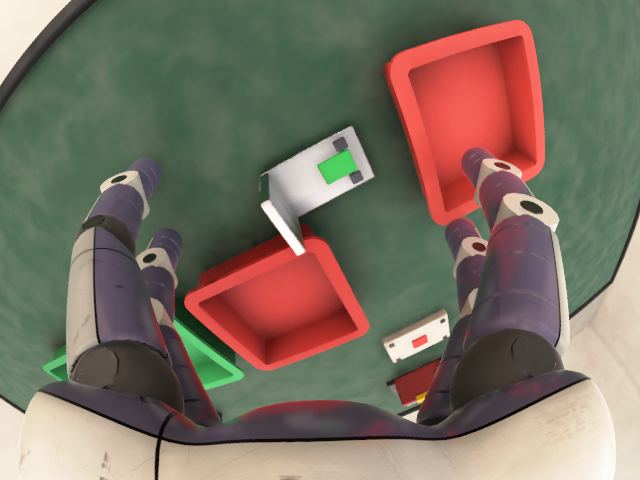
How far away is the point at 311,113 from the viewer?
0.21m

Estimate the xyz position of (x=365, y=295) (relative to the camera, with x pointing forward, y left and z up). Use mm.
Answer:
(334, -53, -64)

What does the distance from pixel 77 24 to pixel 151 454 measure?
26.2cm

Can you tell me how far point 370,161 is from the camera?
23.9 centimetres

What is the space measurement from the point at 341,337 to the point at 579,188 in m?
0.41

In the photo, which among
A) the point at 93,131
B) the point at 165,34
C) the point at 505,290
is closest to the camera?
the point at 505,290

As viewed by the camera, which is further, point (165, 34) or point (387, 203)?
point (387, 203)

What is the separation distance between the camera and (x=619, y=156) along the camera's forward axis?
0.29 meters

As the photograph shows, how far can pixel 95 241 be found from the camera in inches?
3.38

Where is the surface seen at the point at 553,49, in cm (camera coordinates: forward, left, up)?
(19.2, -24.5, 20.0)

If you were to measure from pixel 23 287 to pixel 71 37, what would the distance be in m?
0.30

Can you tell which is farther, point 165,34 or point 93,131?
point 93,131

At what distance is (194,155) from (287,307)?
0.19m

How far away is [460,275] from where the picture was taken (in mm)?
170

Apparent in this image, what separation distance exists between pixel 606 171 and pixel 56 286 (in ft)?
2.60

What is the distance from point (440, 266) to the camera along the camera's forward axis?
33.3cm

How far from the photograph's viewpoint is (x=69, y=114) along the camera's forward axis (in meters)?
0.16

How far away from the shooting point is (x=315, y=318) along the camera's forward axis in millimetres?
336

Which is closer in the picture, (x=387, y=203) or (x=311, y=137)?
(x=311, y=137)

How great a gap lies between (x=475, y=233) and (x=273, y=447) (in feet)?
0.67

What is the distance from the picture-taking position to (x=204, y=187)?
224 mm

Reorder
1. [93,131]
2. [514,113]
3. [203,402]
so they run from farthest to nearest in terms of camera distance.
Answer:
[514,113]
[93,131]
[203,402]

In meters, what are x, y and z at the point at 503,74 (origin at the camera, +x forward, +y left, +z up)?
(0.202, -0.168, 0.151)
